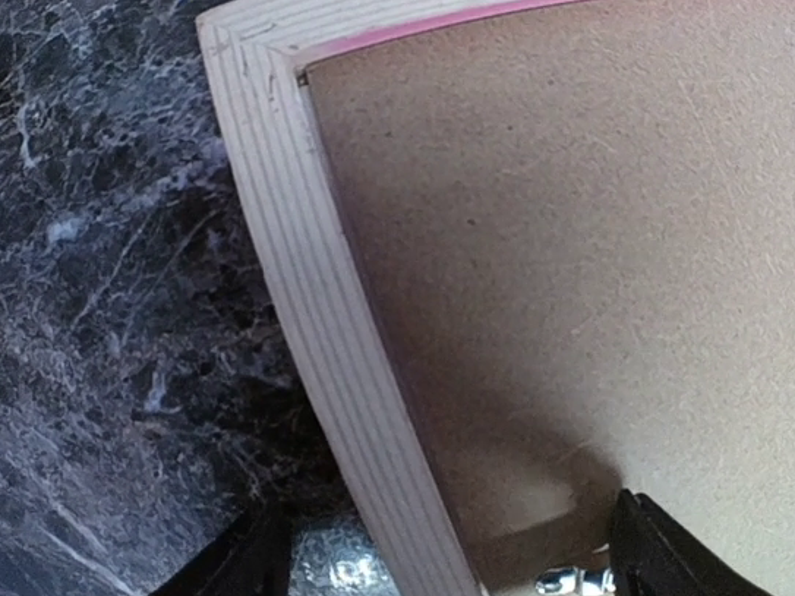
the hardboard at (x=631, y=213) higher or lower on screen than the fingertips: Higher
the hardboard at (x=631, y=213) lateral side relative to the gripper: Right
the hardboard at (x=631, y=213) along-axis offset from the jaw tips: 2.9cm
